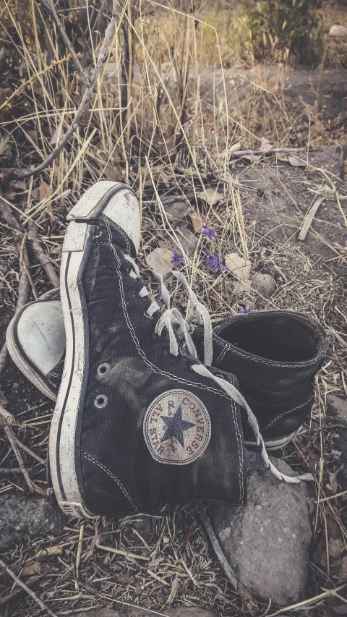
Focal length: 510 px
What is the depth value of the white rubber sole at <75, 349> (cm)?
44.5 cm

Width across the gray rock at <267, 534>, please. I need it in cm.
7.3 cm

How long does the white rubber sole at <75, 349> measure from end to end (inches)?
11.1 in

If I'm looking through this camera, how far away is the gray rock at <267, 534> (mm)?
404 mm

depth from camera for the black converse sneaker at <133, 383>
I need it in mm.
422 mm

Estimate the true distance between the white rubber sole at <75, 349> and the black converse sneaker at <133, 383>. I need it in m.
0.063 m

